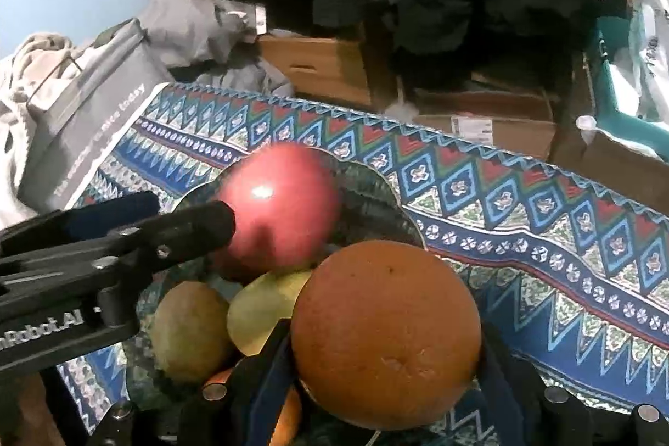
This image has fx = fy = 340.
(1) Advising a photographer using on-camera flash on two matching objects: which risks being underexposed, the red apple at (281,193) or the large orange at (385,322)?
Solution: the red apple
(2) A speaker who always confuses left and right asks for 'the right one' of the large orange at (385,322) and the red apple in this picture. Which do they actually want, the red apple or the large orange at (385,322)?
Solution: the red apple
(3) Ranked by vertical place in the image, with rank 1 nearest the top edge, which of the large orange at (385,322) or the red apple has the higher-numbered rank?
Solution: the large orange
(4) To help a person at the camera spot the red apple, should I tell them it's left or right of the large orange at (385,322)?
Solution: left
